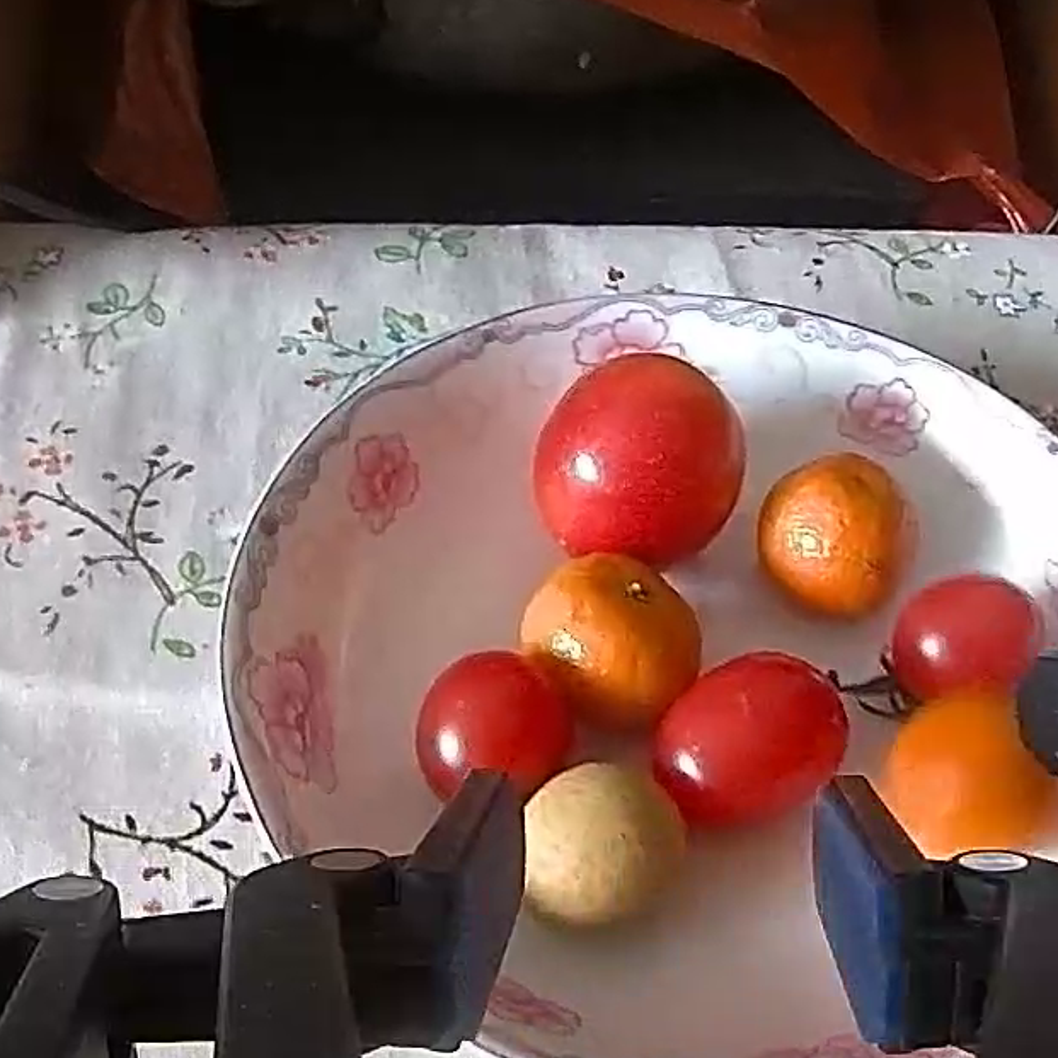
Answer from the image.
Scanning this image right to left, as in Arabic, would you reach the small red tomato at pixel [750, 741] before or after the centre?
a. after b. before
b
If the photo were mistakenly rotated 180 degrees and then flipped top-to-bottom, which side of centre would the small red tomato at pixel [750, 741] be on, left or right?
a. left b. right
a
